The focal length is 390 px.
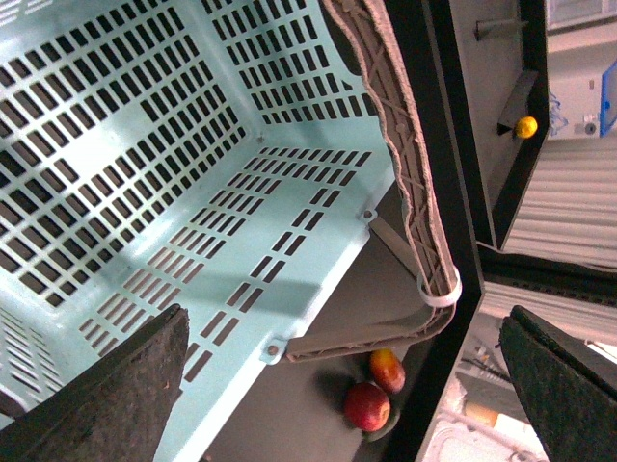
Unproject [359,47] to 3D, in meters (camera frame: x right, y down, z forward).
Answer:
(0.016, -0.059, 0.120)

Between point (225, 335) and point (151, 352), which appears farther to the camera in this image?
point (225, 335)

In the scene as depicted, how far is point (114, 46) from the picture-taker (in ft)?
1.122

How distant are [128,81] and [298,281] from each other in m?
0.248

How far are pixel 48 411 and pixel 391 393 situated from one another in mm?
799

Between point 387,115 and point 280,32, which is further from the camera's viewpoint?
point 280,32

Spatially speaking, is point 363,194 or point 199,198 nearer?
point 363,194

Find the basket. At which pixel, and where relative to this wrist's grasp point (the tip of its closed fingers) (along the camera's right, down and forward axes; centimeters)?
[145, 145], offset (-16.9, -10.5, 27.0)

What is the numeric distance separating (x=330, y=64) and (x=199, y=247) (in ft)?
0.704

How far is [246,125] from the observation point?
454 mm

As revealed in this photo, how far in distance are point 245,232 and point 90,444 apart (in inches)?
11.72

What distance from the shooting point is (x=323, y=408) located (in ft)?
2.261

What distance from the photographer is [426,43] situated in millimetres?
663

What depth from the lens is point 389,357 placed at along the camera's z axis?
75.8cm

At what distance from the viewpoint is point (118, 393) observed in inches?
2.76

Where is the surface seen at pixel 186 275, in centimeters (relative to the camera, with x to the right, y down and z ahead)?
(-10.8, 3.6, 34.0)

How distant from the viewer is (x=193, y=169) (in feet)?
1.355

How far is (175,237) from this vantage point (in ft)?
1.280
